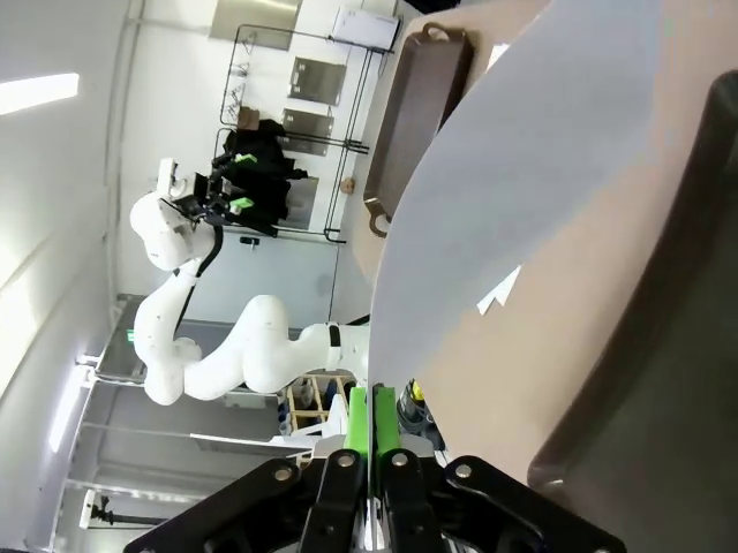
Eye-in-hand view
closer to camera: point (232,413) or point (593,433)? point (593,433)
How much larger is the depth of point (343,121) than that of point (85,316)? 2.3ft
How far away does point (266,166) sit from the point where this was shot? 13.4ft
Where along the depth axis is point (138,489), counting from the camera? 10.1ft
What's the distance to point (20,285) from the camera position? 7.1ft
Point (232,413) from point (266,166), distance? 8.6ft
Distance of point (138,489) relative to point (343,121)? 13.9ft
